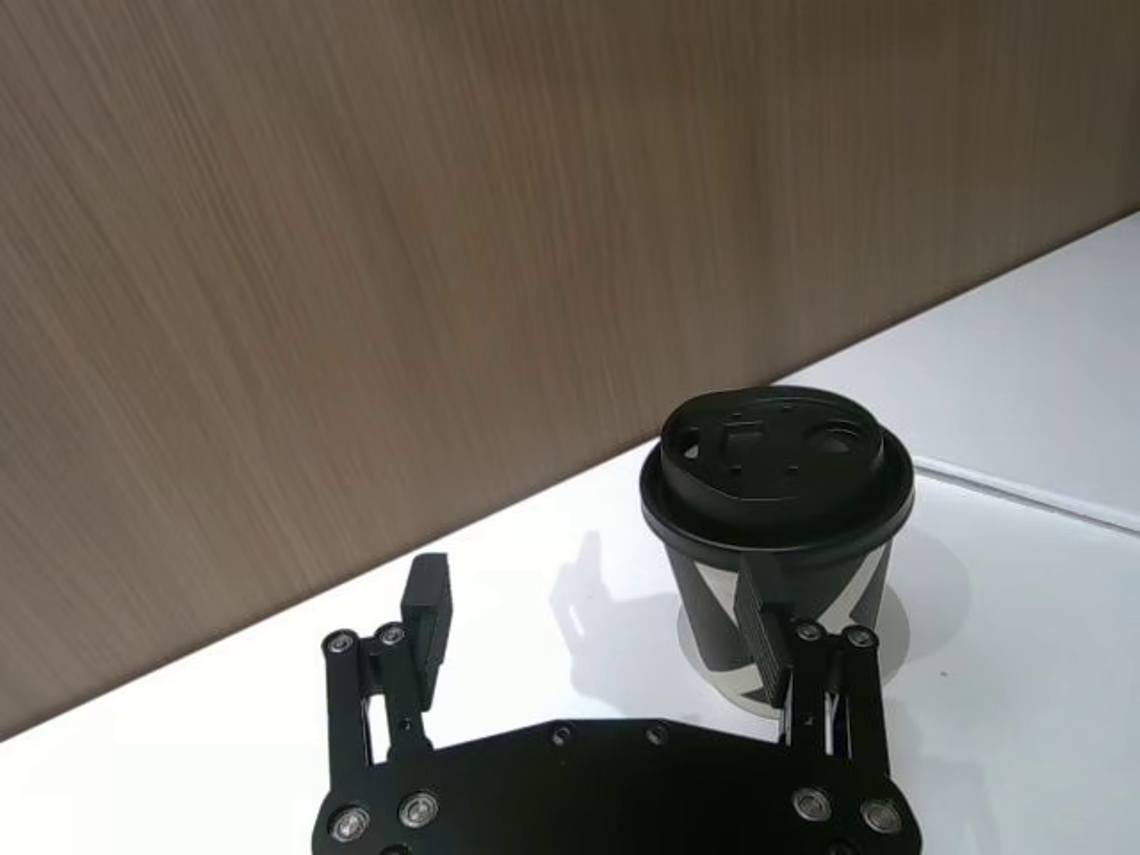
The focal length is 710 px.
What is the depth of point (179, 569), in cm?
35.1
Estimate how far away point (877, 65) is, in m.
0.42
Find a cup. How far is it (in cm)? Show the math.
Position in the image: (786, 476)
Edge pixels: (643, 506), (883, 580)
Size in pixels = √((883 - 643)² + (580 - 506)²) = 251 px
True size ≈ 8.2 cm
Depth = focal length · true size / size in pixels = 710 · 8.2 / 251 = 23.2 cm
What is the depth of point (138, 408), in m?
0.31
